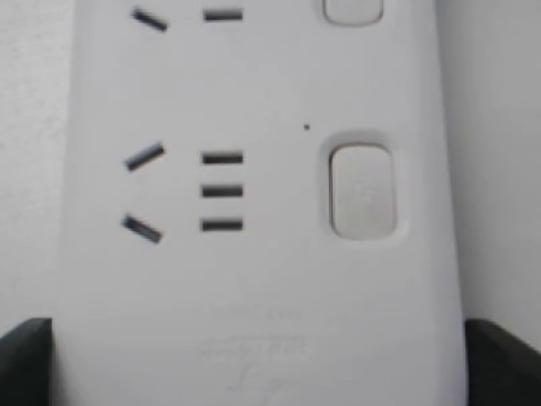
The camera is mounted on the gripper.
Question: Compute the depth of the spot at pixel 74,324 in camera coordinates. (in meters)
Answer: 0.108 meters.

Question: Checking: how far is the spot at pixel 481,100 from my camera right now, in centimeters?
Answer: 15.3 centimeters.

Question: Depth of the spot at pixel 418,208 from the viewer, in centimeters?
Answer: 11.3 centimeters.

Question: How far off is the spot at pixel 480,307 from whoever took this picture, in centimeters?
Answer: 14.0 centimeters.

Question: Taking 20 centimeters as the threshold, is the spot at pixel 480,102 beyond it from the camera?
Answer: Nope.

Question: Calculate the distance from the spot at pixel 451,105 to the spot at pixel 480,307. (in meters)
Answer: 0.047 meters.

